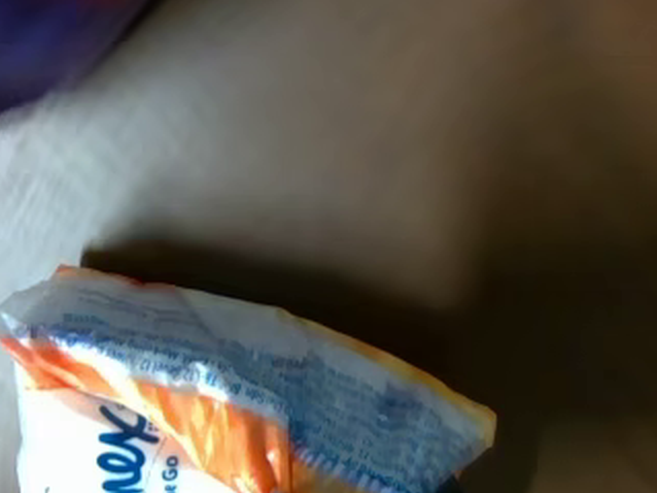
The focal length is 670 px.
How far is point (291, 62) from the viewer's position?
0.091 metres

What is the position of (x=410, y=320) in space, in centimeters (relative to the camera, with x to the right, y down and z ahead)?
(1.3, 1.1, 10.2)

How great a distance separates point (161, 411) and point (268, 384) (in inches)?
0.57

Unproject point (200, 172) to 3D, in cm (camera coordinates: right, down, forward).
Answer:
(-1.8, -1.0, 9.6)

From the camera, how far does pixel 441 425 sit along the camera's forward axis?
0.086m

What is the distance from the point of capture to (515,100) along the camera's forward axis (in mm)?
91

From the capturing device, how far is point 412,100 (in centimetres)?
9.1

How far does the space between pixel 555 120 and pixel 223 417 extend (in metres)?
0.059

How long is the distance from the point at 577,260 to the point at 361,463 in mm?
45

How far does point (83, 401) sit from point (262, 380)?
28 mm

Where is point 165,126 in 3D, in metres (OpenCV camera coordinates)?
(-0.023, -0.017, 0.095)

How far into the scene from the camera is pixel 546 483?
0.109m

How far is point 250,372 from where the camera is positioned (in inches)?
3.31

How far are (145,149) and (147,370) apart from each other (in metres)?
0.032

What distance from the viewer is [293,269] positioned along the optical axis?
3.94 inches

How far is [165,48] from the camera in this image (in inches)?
3.59

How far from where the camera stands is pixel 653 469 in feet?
0.352

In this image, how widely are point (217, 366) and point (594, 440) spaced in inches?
2.50
